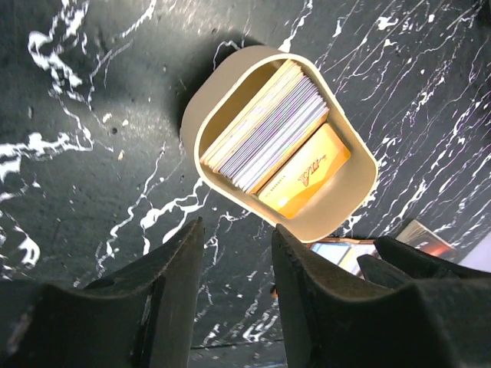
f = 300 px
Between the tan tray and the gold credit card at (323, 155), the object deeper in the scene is the gold credit card.
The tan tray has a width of 9.9 centimetres.
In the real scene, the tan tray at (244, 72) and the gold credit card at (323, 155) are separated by 12.6 centimetres, point to point.
